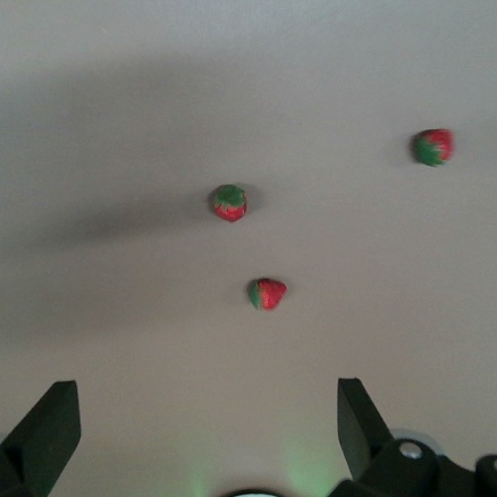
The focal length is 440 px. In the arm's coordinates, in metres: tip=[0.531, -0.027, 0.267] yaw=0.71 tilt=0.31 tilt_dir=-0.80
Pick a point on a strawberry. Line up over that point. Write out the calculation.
Strawberry: pixel (266, 292)
Where the gripper would land: (217, 171)
Gap right in the picture ≈ 0.046 m
Gap up in the picture ≈ -0.123 m
Picture right, in the arm's axes = (cos(yaw), sin(yaw)) = (cos(0.71), sin(0.71)) = (0.758, 0.652)
Picture up, in the arm's axes = (-sin(yaw), cos(yaw)) = (-0.652, 0.758)
Move = gap right · picture right + gap up · picture up = 0.046 · (0.758, 0.652) + (-0.123) · (-0.652, 0.758) = (0.115, -0.063) m
New position = tip + move = (0.531, -0.027) + (0.115, -0.063) = (0.646, -0.090) m
Length of the move = √(0.115² + (-0.063)²) = 0.131 m
Already lined up (within 0.02 m)? 0.131 ≥ 0.02, so no
